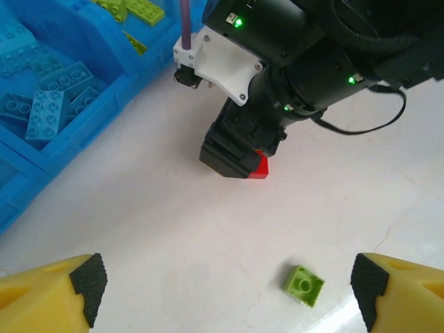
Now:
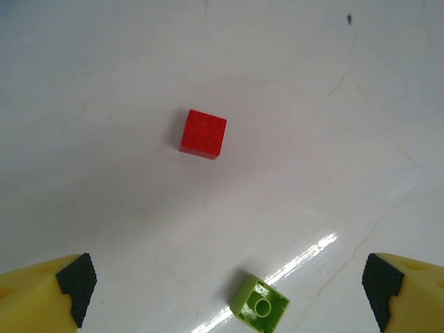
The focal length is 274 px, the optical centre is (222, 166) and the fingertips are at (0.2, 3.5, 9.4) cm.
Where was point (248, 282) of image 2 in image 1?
[293, 270]
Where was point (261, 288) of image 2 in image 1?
[303, 273]
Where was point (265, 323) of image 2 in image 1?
[308, 296]
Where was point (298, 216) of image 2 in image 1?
[326, 226]
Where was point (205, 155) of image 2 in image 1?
[257, 178]
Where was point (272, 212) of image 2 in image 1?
[306, 223]
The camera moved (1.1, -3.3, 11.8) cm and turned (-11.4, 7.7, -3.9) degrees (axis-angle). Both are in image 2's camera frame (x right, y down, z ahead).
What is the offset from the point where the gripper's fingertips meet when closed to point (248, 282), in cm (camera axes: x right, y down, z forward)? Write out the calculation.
Match in image 1: (293, 270)
Lens distortion: small
Corrected for the turn = (293, 270) rotated by (11.4, -7.7, 3.9) degrees = (247, 213)
Shift in y = 213 - 282 = -69 px
Pixels from centre = 213 - 166 = 47 px
Depth = (focal length × move down - pixels from centre × move ahead) / shift = (274 × (-3.3) - 47 × 11.8) / (-69) = (-904.2 - 554.6) / (-69) = -1458.8 / (-69) = 21.1 cm
Right of the camera = (x - centre x) × depth / focal length = (248 - 222) × 21.1 / 274 = 2.0 cm
Down from the camera = (y - centre y) × depth / focal length = (282 - 166) × 21.1 / 274 = 8.9 cm
Offset = (right, down, depth) - fingertips = (2.0, 8.9, 21.1) - (0.2, 3.5, 9.4) = (1.8, 5.4, 11.7) cm
Would the fingertips close on that exact spot? no
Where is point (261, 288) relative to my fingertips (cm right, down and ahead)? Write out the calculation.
Match in image 1: (303, 273)
Lens distortion: small
Corrected for the turn = (303, 273) rotated by (11.4, -7.7, 3.9) degrees = (256, 215)
Shift in y = 215 - 288 = -73 px
Pixels from centre = 215 - 166 = 49 px
Depth = (focal length × move down - pixels from centre × move ahead) / shift = (274 × (-3.3) - 49 × 11.8) / (-73) = (-904.2 - 578.2) / (-73) = -1482.4 / (-73) = 20.3 cm
Right of the camera = (x - centre x) × depth / focal length = (261 - 222) × 20.3 / 274 = 2.9 cm
Down from the camera = (y - centre y) × depth / focal length = (288 - 166) × 20.3 / 274 = 9.0 cm
Offset = (right, down, depth) - fingertips = (2.9, 9.0, 20.3) - (0.2, 3.5, 9.4) = (2.7, 5.5, 10.9) cm
Would the fingertips close on that exact spot? no
